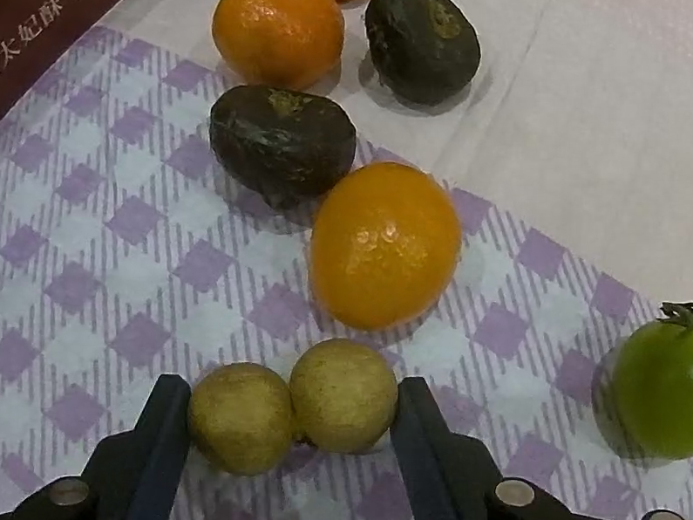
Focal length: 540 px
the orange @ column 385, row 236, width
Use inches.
1.2 inches
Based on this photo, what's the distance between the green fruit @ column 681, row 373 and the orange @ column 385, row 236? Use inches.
2.8 inches
